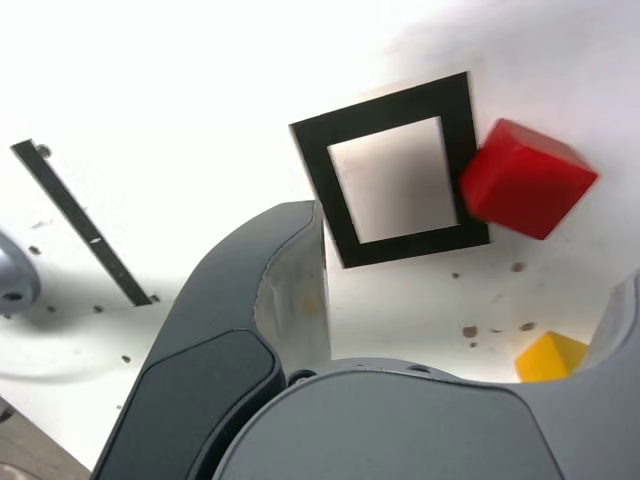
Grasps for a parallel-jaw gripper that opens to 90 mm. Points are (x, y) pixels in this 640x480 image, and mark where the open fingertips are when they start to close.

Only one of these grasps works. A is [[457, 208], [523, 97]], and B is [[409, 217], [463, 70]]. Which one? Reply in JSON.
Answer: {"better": "A", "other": "misses"}

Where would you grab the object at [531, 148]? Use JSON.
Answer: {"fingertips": [[441, 145], [588, 195]]}

